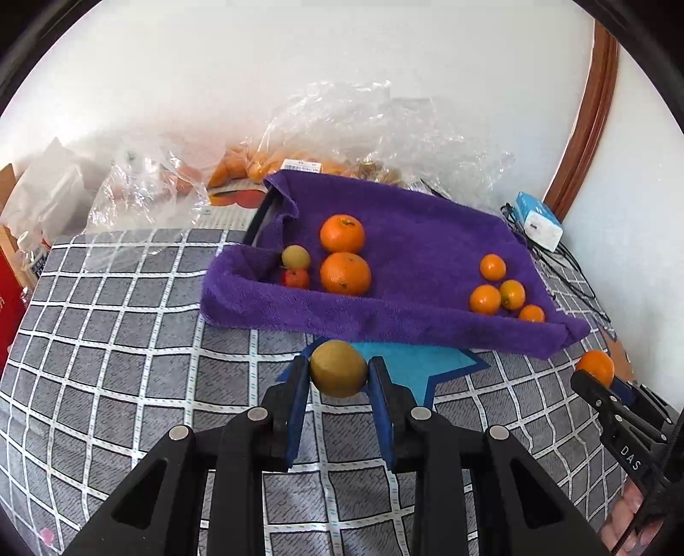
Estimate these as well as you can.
d(the yellow-brown round fruit at pixel (x=337, y=368), the purple towel-lined tray at pixel (x=419, y=329)):
4 inches
depth of the small yellow fruit at pixel (x=295, y=256):
9 inches
distant one of the purple towel-lined tray at pixel (x=419, y=329), the yellow-brown round fruit at pixel (x=337, y=368):
the purple towel-lined tray
larger camera distance the point at (x=481, y=455) or the small red fruit at pixel (x=295, y=278):
the small red fruit at pixel (x=295, y=278)
camera-to-point at (x=132, y=208) distance:
9 inches
z offset the point at (x=175, y=253) from the point at (x=148, y=391):
3 inches
the point at (x=176, y=246) depth from viewpoint:
9 inches
